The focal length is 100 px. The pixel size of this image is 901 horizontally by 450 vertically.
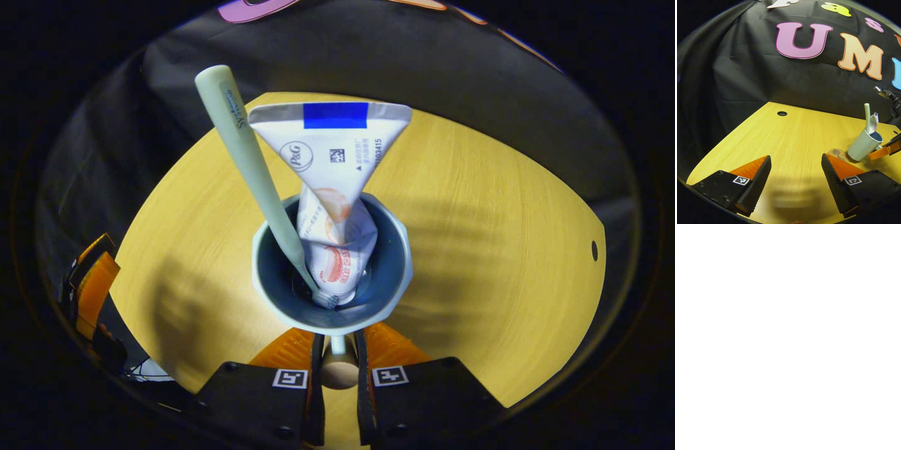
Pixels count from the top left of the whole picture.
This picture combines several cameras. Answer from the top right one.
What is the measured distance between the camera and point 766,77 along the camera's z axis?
20.73 inches

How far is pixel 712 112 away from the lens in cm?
55.4

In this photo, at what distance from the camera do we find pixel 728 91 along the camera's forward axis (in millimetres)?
531

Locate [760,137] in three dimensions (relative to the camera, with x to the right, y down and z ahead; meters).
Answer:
(-0.098, 0.097, 0.319)

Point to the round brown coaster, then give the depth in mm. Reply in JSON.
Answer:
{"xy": [835, 152], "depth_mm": 273}

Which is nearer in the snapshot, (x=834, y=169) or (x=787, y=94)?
(x=834, y=169)

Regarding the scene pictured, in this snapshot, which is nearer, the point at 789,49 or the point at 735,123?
the point at 789,49

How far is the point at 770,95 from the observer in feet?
1.962

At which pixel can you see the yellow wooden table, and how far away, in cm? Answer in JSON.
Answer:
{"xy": [785, 140], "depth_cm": 31.9}

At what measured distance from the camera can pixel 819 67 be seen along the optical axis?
1.526 ft

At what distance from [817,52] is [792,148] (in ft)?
1.688

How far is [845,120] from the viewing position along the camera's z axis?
0.507 metres

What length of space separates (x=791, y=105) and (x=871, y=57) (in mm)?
647

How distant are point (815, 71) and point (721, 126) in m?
0.792

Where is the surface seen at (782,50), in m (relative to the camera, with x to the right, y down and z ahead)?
(-0.044, -0.372, 0.440)

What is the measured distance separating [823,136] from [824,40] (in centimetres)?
54.1

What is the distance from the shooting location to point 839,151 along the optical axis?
278mm

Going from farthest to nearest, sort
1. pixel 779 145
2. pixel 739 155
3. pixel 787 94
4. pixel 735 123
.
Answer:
pixel 735 123
pixel 787 94
pixel 779 145
pixel 739 155

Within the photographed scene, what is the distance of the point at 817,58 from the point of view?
43.9 centimetres

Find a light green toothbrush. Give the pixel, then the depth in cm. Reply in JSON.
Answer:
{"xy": [867, 116], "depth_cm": 20.0}

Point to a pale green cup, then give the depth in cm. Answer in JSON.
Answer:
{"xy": [862, 145], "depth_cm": 20.5}
